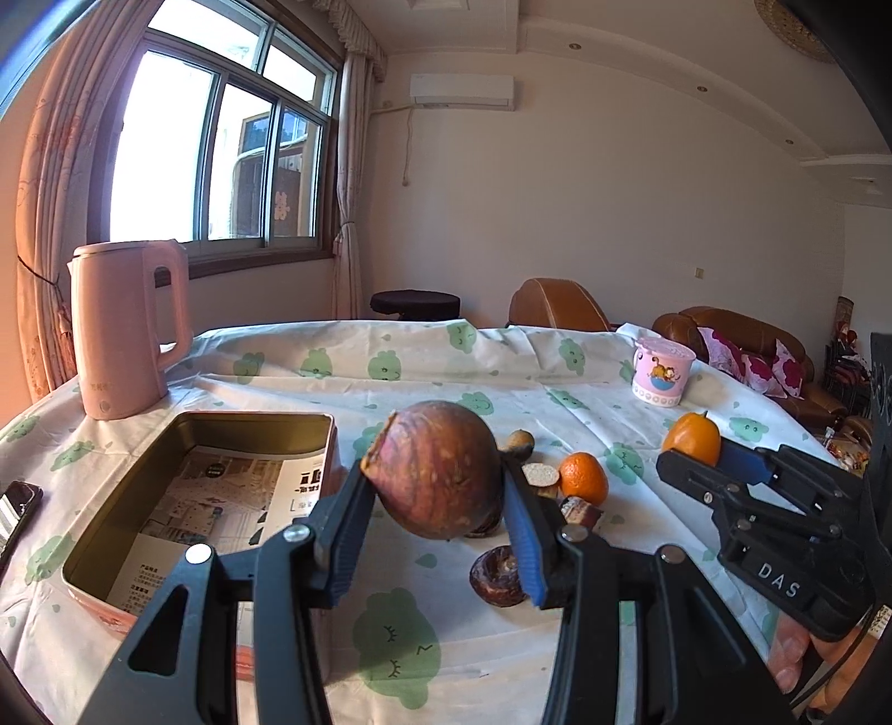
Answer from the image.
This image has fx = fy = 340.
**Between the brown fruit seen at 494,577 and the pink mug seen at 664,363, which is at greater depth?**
The pink mug.

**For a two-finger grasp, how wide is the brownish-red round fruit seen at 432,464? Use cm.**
Roughly 4.2 centimeters.

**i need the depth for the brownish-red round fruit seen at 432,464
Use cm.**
Roughly 9.8 centimeters.

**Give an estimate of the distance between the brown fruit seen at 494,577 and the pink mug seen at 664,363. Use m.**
Roughly 0.406 meters.

